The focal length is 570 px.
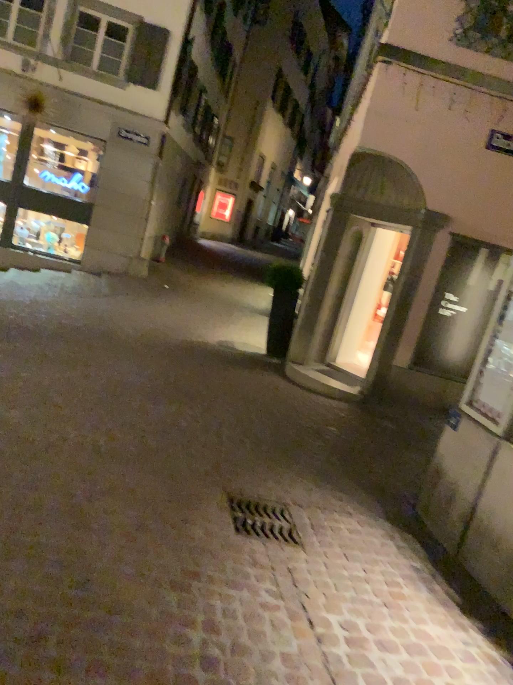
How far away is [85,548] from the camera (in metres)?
2.40

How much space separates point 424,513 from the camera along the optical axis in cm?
371

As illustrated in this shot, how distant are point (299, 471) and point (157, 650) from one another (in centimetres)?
228

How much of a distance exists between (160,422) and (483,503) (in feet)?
7.65

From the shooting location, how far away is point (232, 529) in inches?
117

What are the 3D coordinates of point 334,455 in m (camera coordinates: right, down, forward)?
(0.63, 0.96, 4.55)

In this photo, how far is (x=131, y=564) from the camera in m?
2.37

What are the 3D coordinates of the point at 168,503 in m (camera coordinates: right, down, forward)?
(-0.47, 0.90, 3.06)

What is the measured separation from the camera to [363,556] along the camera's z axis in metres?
3.05

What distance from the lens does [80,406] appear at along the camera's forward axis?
14.0ft

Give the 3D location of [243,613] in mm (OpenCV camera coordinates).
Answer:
(-50, 1102, 2260)

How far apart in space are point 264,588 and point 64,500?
1.06 metres

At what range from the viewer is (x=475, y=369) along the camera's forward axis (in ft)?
11.9

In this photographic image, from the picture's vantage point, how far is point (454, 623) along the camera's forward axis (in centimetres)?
259

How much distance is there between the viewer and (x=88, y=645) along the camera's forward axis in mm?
1841

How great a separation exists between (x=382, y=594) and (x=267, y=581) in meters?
0.58
